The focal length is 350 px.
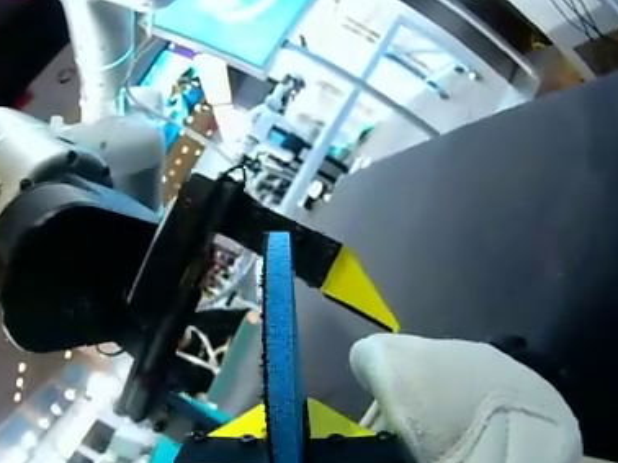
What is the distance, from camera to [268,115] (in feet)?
9.58

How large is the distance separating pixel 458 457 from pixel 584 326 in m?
0.12

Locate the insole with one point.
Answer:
(275,310)

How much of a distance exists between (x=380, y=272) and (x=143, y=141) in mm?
309

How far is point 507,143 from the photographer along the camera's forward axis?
29.1cm

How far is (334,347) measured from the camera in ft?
1.39

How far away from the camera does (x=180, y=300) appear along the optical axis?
0.490ft

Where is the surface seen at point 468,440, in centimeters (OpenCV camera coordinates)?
(4.4, 5.4, 7.3)

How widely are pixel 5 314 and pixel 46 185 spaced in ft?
0.18

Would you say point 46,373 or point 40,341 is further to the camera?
point 46,373

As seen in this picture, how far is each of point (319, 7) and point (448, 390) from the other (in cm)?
383.1

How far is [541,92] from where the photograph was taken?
1.30 m

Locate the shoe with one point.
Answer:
(492, 439)

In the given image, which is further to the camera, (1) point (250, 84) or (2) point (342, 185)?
(1) point (250, 84)

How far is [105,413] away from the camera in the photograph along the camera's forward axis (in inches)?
174.17

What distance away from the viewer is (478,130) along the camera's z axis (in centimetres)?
36.1

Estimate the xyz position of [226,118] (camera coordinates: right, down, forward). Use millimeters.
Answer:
(-1346, -1900, 5444)

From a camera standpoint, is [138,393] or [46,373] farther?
[46,373]

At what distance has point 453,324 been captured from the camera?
0.794ft
